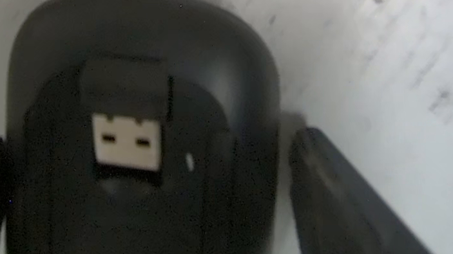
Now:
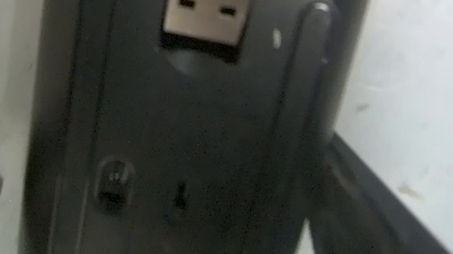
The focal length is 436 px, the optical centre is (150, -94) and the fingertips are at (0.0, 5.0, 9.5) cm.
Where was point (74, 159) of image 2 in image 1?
out of view
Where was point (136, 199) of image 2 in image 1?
out of view
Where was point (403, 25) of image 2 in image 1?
[350, 151]
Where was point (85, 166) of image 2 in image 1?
out of view
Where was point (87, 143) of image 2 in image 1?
out of view
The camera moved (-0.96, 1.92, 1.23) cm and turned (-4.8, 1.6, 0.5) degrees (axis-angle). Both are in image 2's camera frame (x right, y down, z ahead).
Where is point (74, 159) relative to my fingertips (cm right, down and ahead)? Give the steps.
Match in image 1: out of view, so can't triangulate
Depth ≈ 7.7 cm
Right of the camera ≈ -1.3 cm
Down from the camera ≈ 4.2 cm
Offset = (right, down, depth) - fingertips = (-1.3, 4.2, 7.7) - (0.0, 5.0, 9.5) = (-1.3, -0.8, -1.8) cm
Would closing now pinch that exact spot? maybe
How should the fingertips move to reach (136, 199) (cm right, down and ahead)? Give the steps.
Match in image 1: out of view, so can't triangulate
Depth ≈ 7.6 cm
Right of the camera ≈ -0.2 cm
Down from the camera ≈ 4.8 cm
Offset = (right, down, depth) - fingertips = (-0.2, 4.8, 7.6) - (0.0, 5.0, 9.5) = (-0.2, -0.2, -1.9) cm
Would closing now pinch that exact spot? maybe
